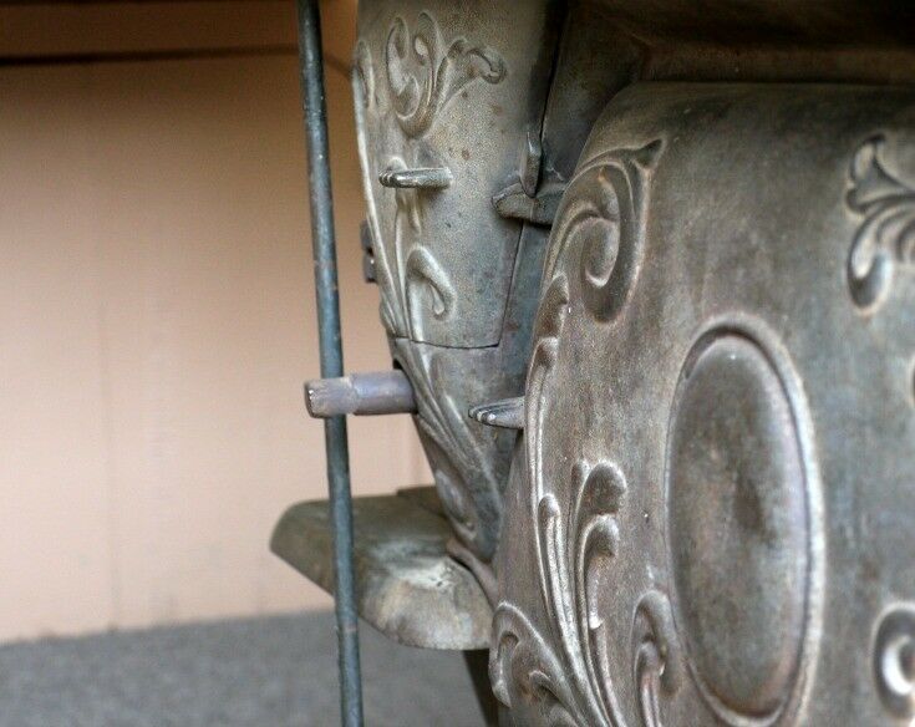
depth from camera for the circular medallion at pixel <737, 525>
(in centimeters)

roughly 81.9 cm

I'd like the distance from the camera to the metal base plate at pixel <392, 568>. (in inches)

roughly 45.4 in

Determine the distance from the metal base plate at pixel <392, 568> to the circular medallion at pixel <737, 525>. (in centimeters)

roughly 35.8 cm

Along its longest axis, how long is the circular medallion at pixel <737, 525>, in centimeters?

roughly 12.7 cm

